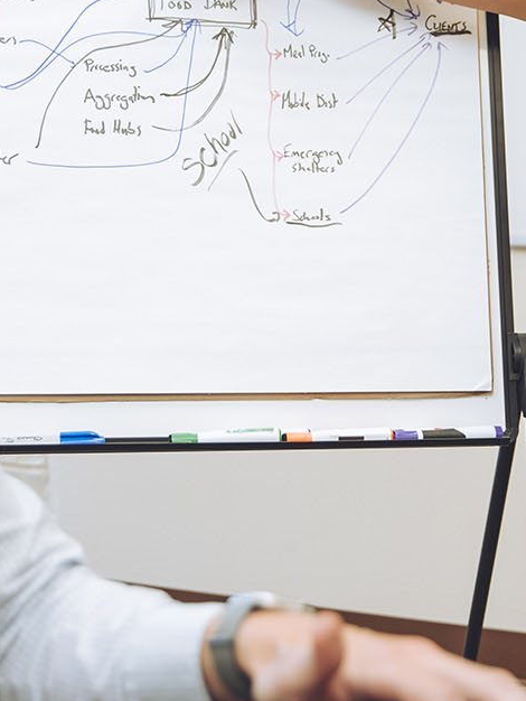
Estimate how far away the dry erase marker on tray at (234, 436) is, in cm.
154.7
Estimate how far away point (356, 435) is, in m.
1.550
